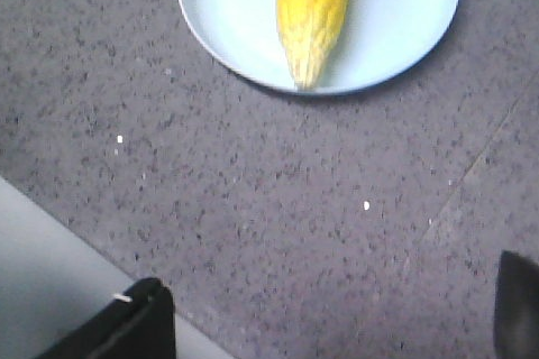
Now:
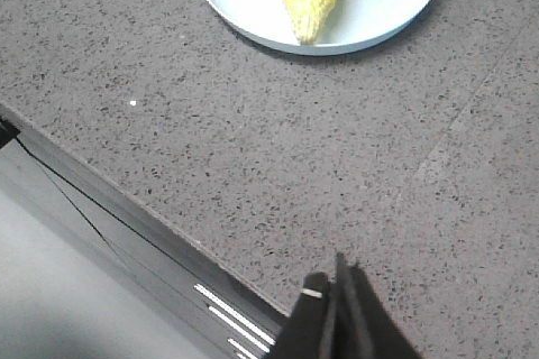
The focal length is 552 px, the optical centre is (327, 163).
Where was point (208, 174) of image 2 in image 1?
[199, 236]
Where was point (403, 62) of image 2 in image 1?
[413, 101]
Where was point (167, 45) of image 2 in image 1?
[152, 81]
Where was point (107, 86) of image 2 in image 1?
[87, 132]
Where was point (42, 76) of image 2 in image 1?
[16, 120]
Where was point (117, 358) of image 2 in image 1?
hidden
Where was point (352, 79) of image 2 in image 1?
[356, 121]
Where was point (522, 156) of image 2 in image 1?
out of view
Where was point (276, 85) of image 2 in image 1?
[273, 130]
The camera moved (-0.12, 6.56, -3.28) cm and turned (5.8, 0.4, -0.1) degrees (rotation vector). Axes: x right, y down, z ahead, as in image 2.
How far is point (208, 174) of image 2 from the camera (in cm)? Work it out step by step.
Match in image 1: (199, 236)
Lens distortion: small
With the camera's turn undone = (199, 236) rotated by (-5.8, -0.4, 0.1) degrees = (192, 294)
Shift in y = 294 - 174 = 120 px
Pixels from centre = 294 - 163 = 131 px
Depth = (focal length · move down - pixels from centre · move ahead) / shift = (552 · 6.56 - 131 · (-3.28)) / 120 = (3621.12 - (-429.68)) / 120 = 4050.8 / 120 = 33.8 cm
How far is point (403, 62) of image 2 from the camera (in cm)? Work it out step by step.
Match in image 1: (413, 101)
Lens distortion: small
With the camera's turn undone = (413, 101) rotated by (-5.8, -0.4, 0.1) degrees = (409, 157)
Shift in y = 157 - 62 = 95 px
Pixels from centre = 157 - 163 = -6 px
Depth = (focal length · move down - pixels from centre · move ahead) / shift = (552 · 6.56 - (-6) · (-3.28)) / 95 = (3621.12 - 19.68) / 95 = 3601.44 / 95 = 37.9 cm
